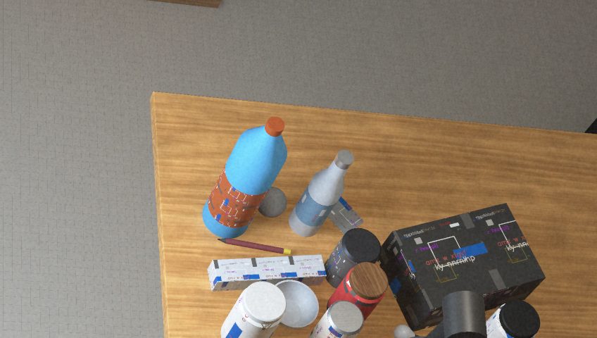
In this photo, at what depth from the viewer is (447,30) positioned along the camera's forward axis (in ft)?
14.351

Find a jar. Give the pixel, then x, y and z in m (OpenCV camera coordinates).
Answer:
(514,321), at (0.377, 0.266, 2.577)

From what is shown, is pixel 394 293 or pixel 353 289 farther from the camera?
pixel 394 293

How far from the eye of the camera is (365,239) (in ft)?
8.568

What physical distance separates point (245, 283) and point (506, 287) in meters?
0.478

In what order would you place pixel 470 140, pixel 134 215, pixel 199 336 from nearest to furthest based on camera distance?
pixel 199 336 < pixel 470 140 < pixel 134 215

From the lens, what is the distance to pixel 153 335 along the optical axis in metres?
3.541

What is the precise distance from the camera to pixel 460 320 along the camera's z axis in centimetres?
218.7

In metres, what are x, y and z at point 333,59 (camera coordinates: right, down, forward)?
(0.099, -0.310, 4.177)

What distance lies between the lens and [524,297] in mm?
2773

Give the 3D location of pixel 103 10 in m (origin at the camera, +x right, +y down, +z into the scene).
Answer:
(-0.531, -0.429, 4.012)

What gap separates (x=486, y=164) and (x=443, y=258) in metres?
0.341

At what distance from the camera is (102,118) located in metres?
3.825

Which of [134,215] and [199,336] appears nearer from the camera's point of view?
[199,336]

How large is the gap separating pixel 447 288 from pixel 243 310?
1.328 ft

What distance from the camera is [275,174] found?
8.192ft

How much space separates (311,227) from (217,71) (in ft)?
4.649

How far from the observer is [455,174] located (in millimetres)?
2898
